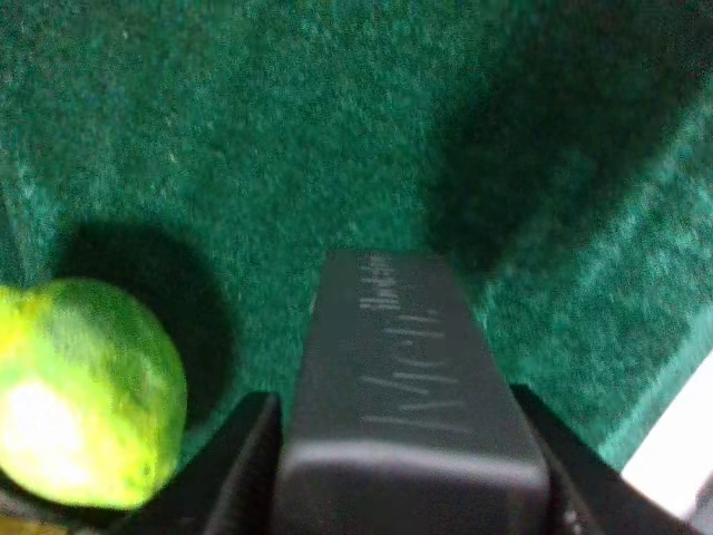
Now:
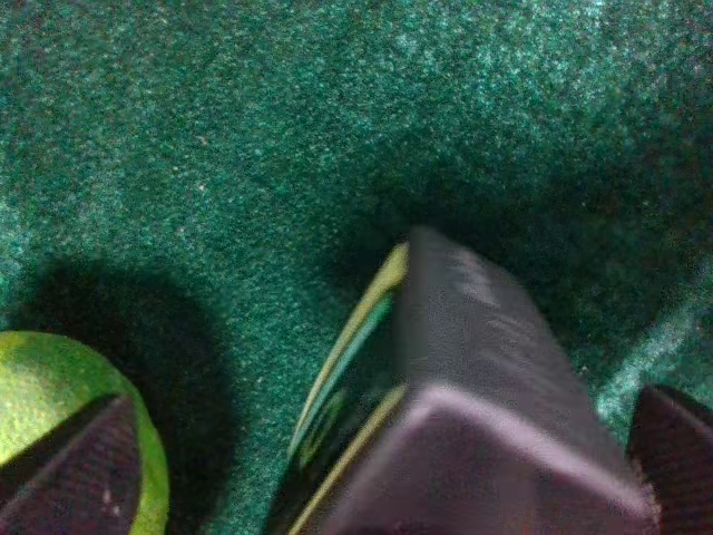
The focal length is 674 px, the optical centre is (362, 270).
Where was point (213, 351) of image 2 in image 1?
[202, 277]
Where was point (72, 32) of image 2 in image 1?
[59, 51]
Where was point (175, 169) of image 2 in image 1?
[151, 147]
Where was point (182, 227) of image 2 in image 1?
[163, 189]
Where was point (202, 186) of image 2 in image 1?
[172, 157]
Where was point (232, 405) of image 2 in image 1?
[222, 314]
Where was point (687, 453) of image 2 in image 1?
on the gripper
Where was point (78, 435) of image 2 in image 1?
on the gripper
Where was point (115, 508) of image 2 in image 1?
on the gripper
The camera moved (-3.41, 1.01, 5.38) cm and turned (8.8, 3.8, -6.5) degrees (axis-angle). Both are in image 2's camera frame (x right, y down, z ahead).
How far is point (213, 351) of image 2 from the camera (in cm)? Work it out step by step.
Same point in image 1: (202, 277)
Lens distortion: small
With the camera's turn undone = (202, 277) rotated by (-8.8, -3.8, 6.5) degrees = (146, 361)
Parallax in x = 146 − 213 = -67 px
Pixels from centre = 146 − 362 = -216 px
Depth = (focal length × move right − pixels from centre × move ahead) / parallax = (674 × (-3.41) − (-216) × 5.38) / (-67) = (-2298.34 − (-1162.08)) / (-67) = -1136.26 / (-67) = 17.0 cm
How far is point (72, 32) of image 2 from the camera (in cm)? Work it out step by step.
Same point in image 1: (59, 51)
Lens distortion: small
With the camera's turn undone = (59, 51) rotated by (-8.8, -3.8, 6.5) degrees = (39, 121)
Parallax in y = 121 − 32 = 89 px
Pixels from centre = 121 − 270 = -149 px
Depth = (focal length × move down − pixels from centre × move ahead) / parallax = (674 × 1.01 − (-149) × 5.38) / 89 = (680.74 − (-801.62)) / 89 = 1482.36 / 89 = 16.7 cm
